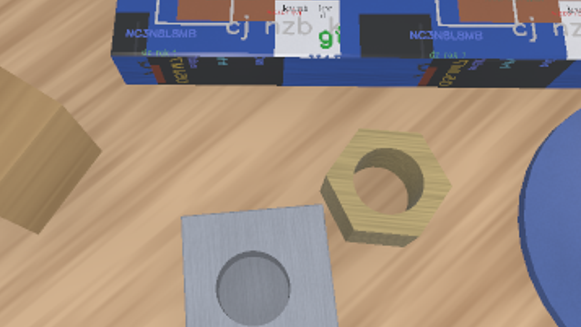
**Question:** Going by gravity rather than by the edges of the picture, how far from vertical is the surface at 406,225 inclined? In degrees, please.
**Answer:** 89 degrees.

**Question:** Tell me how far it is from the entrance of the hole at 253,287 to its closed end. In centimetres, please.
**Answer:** 1.0 cm.

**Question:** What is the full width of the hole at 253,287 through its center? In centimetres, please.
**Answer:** 2.1 cm.

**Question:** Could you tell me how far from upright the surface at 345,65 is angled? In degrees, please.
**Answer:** 1 degree.

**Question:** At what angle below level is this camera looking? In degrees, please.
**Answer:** 69 degrees.

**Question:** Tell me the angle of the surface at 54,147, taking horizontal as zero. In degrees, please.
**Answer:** 90 degrees.

